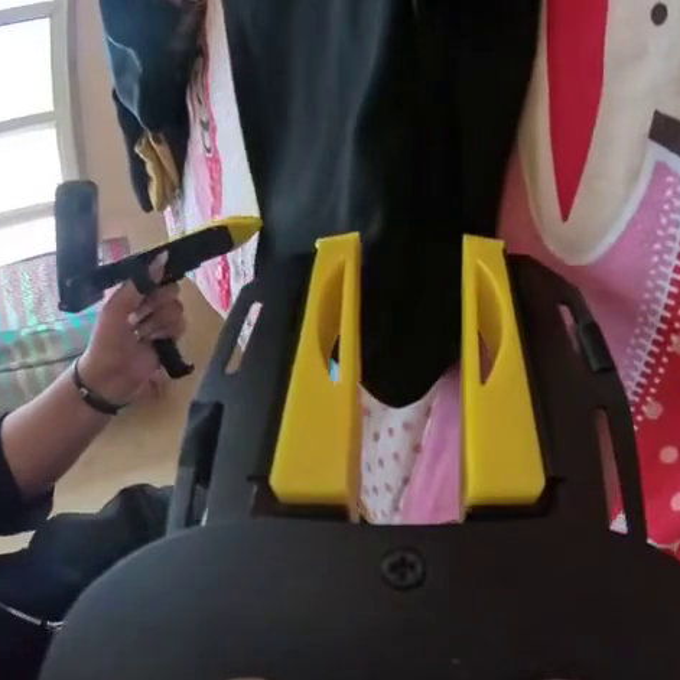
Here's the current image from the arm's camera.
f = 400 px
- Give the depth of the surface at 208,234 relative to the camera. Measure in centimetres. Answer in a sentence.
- It's about 31.4cm away.
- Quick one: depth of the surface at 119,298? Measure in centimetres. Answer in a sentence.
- I'd say 32.3cm.
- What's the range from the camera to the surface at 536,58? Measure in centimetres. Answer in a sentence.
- I'd say 9.9cm.
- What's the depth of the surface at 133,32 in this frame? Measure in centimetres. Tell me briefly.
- About 35.1cm from the camera.
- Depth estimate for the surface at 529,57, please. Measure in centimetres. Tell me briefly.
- Close to 9.9cm.
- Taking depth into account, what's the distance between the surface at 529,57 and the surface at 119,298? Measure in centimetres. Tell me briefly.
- Close to 34.2cm.
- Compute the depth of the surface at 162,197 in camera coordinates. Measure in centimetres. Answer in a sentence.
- The depth is 68.1cm.
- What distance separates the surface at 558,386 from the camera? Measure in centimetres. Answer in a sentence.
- I'd estimate 7.3cm.
